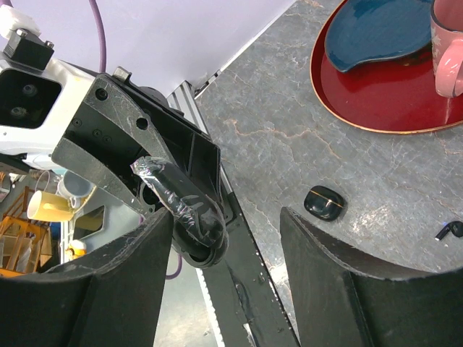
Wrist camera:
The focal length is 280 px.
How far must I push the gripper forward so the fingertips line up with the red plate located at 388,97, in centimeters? 27 centimeters
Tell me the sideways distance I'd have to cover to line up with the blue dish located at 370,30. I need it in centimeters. right by 22 centimeters
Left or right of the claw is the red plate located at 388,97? right
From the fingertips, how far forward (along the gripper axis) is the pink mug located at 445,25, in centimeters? 21 centimeters
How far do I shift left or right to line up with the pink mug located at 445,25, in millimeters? right by 218 millimeters
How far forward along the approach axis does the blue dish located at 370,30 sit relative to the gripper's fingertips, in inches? 14 inches
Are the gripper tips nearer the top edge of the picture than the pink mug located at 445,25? no
